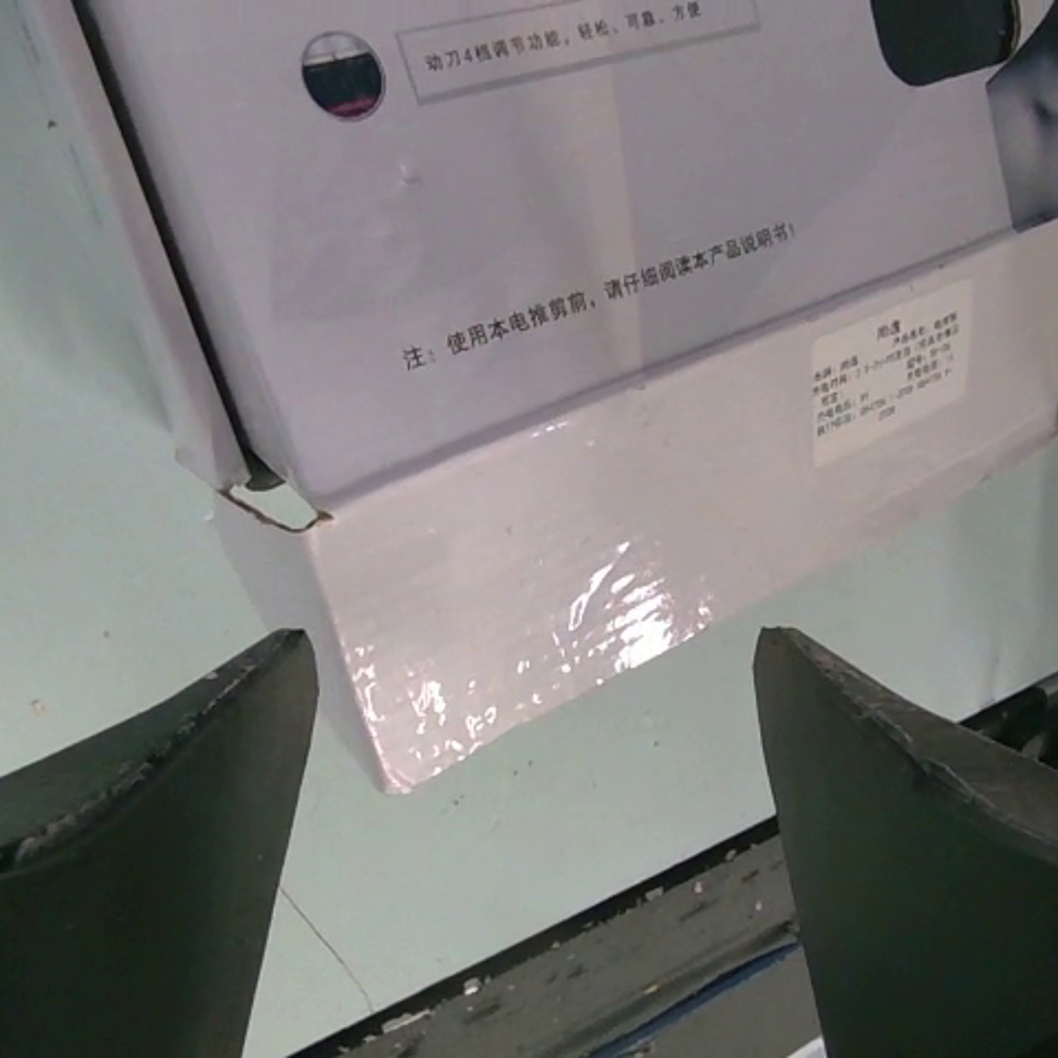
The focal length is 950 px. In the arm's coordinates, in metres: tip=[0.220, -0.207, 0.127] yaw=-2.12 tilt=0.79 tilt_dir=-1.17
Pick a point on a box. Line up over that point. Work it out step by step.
Box: pixel (657, 287)
Going straight down, the gripper lands at: (469, 609)
Error right in the image ≈ 0.039 m
Error up in the image ≈ 0.055 m
Image right, in the arm's axes = (cos(yaw), sin(yaw)) = (cos(-2.12), sin(-2.12)) = (-0.522, -0.853)
Image up, in the arm's axes = (-sin(yaw), cos(yaw)) = (0.853, -0.522)
Move = error right * image right + error up * image up = 0.039 * (-0.522, -0.853) + 0.055 * (0.853, -0.522) = (0.027, -0.062) m
Target = tip + move = (0.220, -0.207) + (0.027, -0.062) = (0.247, -0.269) m
Length of the move = sqrt(0.027^2 + (-0.062)^2) = 0.068 m
Already lined up (within 0.02 m)? 0.068 >= 0.02, so no
